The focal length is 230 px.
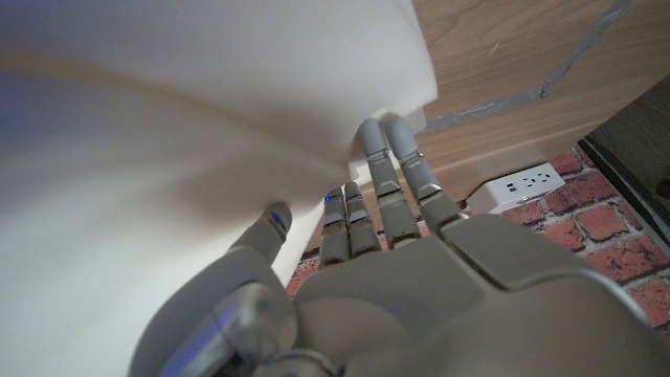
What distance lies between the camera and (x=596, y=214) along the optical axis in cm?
49.7

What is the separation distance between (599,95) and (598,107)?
0.037 metres

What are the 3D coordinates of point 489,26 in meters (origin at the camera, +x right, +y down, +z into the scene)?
(0.099, -0.096, 0.144)

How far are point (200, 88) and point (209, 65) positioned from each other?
1.0cm

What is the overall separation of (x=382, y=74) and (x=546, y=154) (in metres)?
0.406

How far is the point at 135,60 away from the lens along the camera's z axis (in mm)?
88

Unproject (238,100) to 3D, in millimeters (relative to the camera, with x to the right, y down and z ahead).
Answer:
(-42, -40, 107)

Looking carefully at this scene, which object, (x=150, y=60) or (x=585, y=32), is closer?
(x=150, y=60)

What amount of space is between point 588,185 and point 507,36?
601 mm

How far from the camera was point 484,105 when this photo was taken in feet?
0.685

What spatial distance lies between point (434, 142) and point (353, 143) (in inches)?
5.40

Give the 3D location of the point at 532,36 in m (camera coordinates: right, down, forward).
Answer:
(0.141, -0.101, 0.162)

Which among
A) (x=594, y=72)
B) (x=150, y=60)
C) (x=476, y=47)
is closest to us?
(x=150, y=60)

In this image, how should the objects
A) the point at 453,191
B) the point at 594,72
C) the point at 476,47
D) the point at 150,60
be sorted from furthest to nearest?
the point at 453,191 → the point at 594,72 → the point at 476,47 → the point at 150,60

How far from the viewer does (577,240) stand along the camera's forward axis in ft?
1.554

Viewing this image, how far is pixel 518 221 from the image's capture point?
1.612ft

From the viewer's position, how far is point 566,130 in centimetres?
31.6

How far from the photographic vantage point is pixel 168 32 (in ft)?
0.283

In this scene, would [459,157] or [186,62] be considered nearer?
[186,62]

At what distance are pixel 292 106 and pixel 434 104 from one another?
5.04 inches

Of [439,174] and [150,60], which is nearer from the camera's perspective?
[150,60]

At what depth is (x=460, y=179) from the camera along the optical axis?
1.117ft

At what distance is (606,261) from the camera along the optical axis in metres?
0.456
